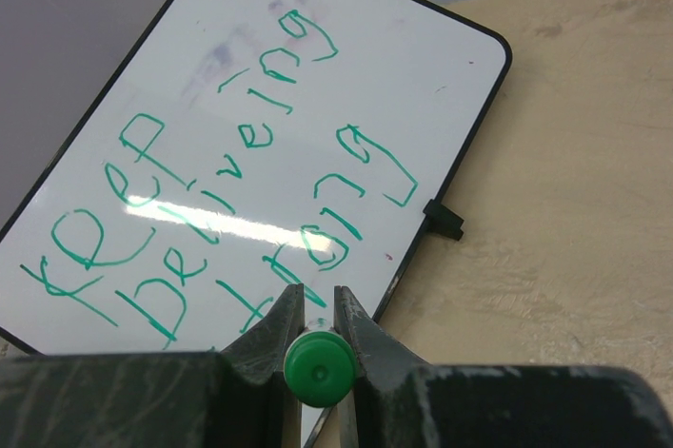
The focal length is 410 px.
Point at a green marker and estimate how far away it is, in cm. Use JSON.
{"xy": [320, 357], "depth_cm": 7.7}
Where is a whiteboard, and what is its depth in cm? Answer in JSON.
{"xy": [258, 157], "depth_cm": 33.8}
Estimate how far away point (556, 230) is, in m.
0.305
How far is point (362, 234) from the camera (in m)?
0.324
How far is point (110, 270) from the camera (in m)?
0.322
